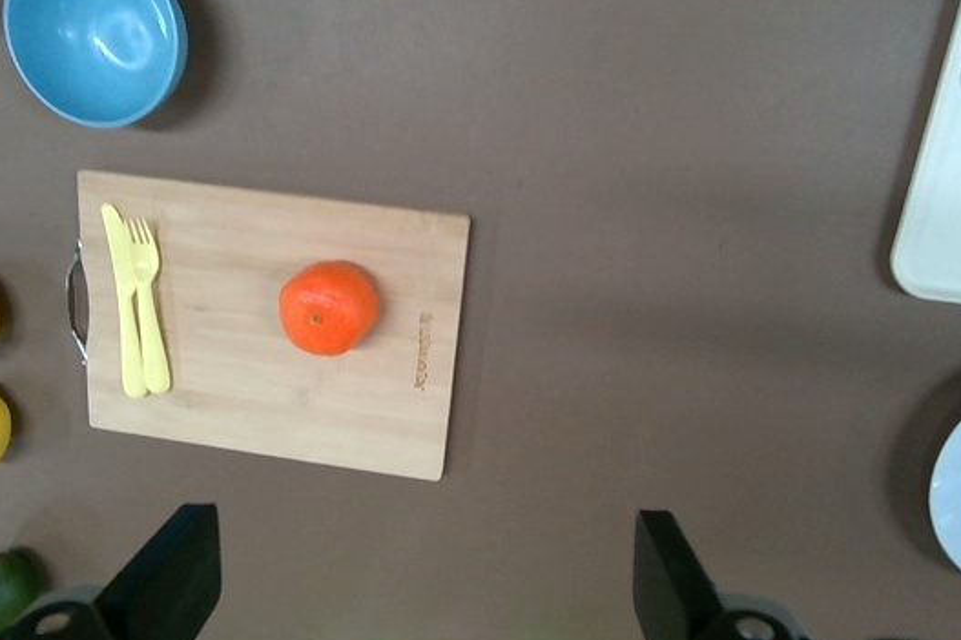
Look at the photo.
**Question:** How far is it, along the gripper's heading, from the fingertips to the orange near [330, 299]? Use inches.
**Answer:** To be level with the orange near [330, 299], the gripper must still advance 14.6 inches.

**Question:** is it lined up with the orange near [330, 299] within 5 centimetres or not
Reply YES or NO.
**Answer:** NO

